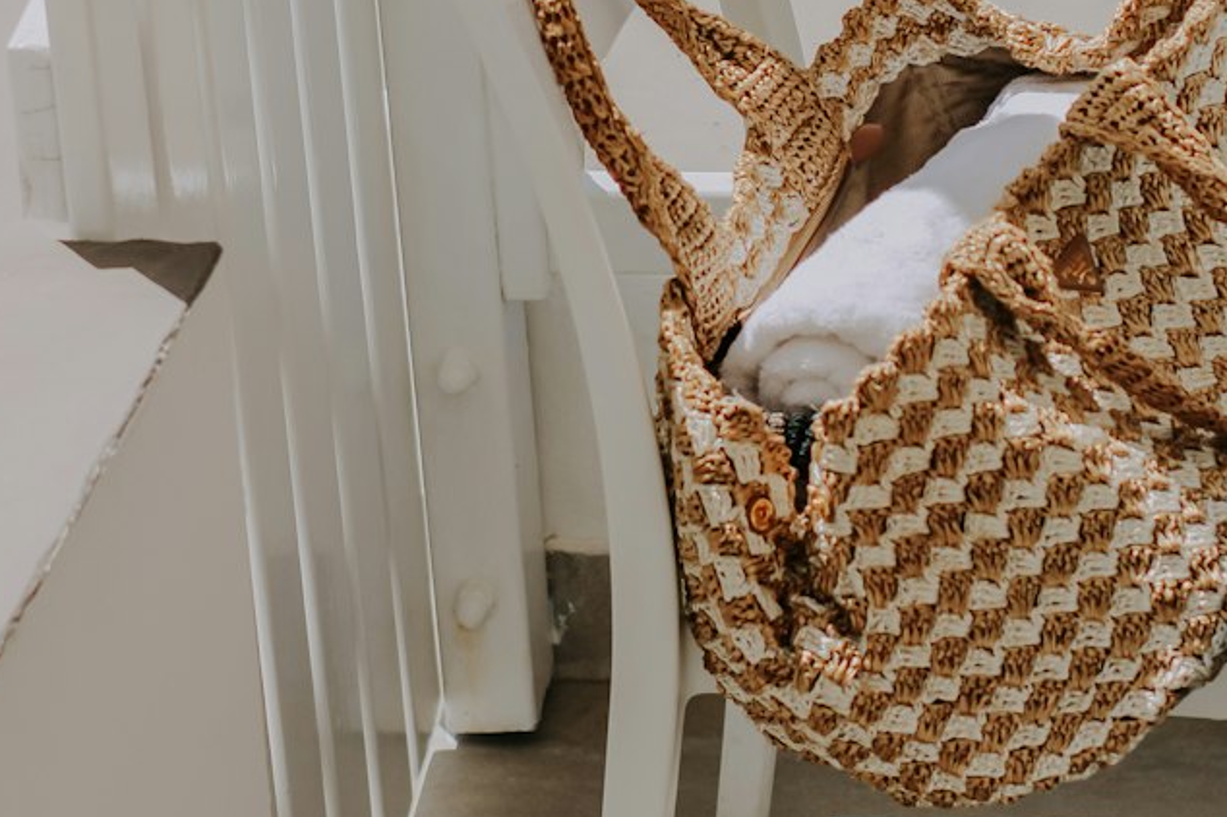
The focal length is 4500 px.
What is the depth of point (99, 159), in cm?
201.6
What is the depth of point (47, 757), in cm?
186.7
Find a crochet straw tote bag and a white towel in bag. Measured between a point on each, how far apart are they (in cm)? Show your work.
Crochet straw tote bag: pixel (1017, 380), depth: about 214.4 cm
White towel in bag: pixel (887, 258), depth: about 222.1 cm
Difference across the image: about 8.3 cm
Depth difference = 222.1 - 214.4 = 7.7 cm
Distance = sqrt(difference across the image^2 + depth difference^2) = sqrt(8.3^2 + 7.7^2) = 11.3 cm
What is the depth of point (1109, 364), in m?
2.167
